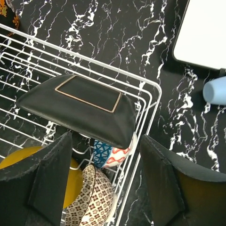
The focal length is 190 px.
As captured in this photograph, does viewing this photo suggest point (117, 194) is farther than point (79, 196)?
Yes

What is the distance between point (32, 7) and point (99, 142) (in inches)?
18.09

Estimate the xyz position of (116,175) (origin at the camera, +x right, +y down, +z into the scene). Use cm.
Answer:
(0.8, 13.9, 40.6)

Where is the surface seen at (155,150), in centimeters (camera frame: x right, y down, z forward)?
(2.4, 2.2, 10.7)

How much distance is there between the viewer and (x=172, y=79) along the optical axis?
0.495 meters

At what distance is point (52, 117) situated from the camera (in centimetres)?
26.7

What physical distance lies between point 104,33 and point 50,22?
15.5 cm

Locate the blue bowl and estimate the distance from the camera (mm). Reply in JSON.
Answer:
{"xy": [112, 153], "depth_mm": 297}

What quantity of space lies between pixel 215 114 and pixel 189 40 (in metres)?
0.198

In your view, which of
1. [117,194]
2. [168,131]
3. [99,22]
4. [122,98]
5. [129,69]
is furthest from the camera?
[99,22]

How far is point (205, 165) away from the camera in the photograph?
1.433 ft

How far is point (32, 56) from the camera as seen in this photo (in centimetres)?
47.2

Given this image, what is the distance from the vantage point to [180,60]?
1.569 ft

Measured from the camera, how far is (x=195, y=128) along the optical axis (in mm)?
461

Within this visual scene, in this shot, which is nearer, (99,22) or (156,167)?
(156,167)

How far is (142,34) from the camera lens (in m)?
0.529

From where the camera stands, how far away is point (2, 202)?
0.053 meters

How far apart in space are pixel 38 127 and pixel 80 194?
0.195m
